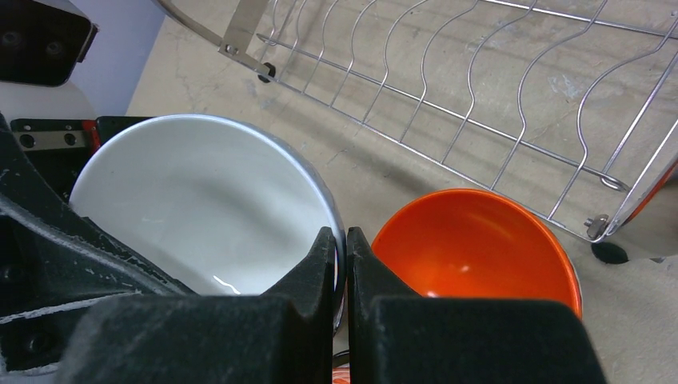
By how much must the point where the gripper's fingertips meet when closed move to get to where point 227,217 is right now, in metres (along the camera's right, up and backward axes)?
(-0.056, 0.006, -0.021)

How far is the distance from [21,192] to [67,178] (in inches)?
2.59

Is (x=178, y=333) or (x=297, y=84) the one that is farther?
(x=297, y=84)

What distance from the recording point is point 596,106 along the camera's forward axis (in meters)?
0.238

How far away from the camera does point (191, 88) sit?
50.6cm

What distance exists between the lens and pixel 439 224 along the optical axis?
0.203 meters

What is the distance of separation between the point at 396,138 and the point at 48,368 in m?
0.272

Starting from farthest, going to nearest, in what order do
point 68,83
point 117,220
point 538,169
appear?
point 538,169 > point 68,83 > point 117,220

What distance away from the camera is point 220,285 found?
6.93 inches

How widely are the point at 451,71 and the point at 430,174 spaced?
0.091 meters

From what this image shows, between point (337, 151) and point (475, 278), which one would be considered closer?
point (475, 278)

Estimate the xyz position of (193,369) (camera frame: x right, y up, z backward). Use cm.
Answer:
(-1.3, -1.5, -3.0)

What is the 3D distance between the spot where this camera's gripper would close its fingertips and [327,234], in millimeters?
22

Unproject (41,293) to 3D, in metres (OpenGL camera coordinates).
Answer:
(-0.116, -0.036, -0.131)

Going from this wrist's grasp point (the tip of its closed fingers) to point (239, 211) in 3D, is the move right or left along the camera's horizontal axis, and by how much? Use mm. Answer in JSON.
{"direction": "left", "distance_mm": 50}

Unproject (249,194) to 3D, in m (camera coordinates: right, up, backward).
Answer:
(-0.045, 0.001, -0.162)

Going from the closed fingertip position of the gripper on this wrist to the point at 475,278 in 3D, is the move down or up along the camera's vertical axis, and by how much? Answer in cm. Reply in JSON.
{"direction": "down", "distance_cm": 3.1}

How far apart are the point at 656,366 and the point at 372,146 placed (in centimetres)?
25.0

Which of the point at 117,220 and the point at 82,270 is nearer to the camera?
the point at 82,270

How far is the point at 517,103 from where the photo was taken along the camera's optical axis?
0.266 m

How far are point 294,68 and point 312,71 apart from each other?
0.031m

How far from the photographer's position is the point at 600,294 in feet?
0.730

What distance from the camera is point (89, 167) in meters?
0.138

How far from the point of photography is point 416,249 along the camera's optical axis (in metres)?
0.212

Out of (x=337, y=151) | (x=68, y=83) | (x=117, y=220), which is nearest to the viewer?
(x=117, y=220)

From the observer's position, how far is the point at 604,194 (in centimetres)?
22.9

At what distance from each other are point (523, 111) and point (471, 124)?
39 millimetres
